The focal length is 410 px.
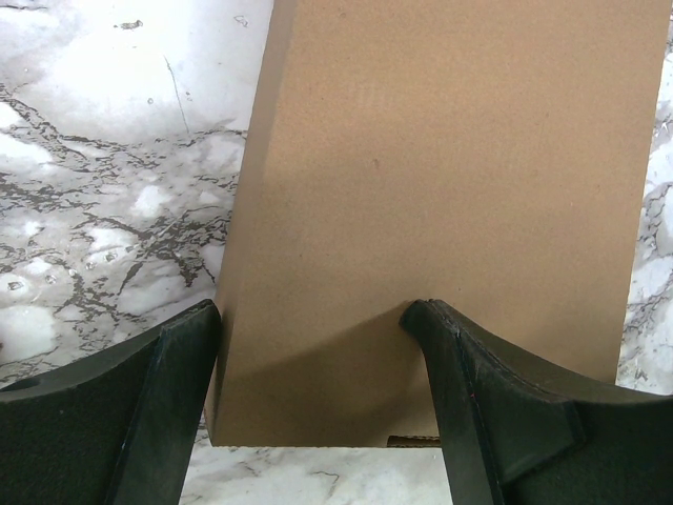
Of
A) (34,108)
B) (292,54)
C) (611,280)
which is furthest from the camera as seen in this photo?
(611,280)

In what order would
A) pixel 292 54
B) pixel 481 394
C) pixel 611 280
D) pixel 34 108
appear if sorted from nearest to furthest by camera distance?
pixel 481 394 → pixel 292 54 → pixel 34 108 → pixel 611 280

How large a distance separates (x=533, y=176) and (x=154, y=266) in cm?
16.0

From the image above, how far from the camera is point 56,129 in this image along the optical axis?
0.158 meters

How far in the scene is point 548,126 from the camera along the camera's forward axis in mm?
165

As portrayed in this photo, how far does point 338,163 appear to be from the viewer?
0.453ft

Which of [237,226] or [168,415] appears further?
[237,226]

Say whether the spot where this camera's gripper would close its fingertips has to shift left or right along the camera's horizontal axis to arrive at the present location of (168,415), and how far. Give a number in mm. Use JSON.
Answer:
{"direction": "left", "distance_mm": 36}

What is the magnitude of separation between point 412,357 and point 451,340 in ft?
0.131

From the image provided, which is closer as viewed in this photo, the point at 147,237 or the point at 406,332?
the point at 406,332

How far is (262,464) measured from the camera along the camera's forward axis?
0.193m

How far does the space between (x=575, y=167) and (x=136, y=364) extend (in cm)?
17.6

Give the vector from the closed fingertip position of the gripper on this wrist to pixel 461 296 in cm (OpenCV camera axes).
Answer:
(5.3, -0.4, 0.6)

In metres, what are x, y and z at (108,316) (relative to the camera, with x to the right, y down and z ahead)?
(-0.094, 0.024, 0.167)

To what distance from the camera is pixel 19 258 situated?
15.5cm

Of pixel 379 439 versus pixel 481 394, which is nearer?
pixel 481 394

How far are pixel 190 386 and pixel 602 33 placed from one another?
0.685 ft

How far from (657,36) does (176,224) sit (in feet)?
0.749

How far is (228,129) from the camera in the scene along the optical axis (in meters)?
0.183

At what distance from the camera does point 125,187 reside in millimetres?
168

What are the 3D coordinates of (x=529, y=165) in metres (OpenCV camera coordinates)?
(0.075, -0.037, 0.163)

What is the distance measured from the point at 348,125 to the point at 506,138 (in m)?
0.065

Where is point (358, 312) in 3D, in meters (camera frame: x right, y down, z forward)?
(0.006, 0.019, 0.141)

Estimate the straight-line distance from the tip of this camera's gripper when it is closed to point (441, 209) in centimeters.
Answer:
5.7

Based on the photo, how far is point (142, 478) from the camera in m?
0.089

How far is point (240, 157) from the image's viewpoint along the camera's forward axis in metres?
0.185

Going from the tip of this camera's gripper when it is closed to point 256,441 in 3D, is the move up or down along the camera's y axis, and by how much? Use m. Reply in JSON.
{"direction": "down", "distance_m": 0.041}
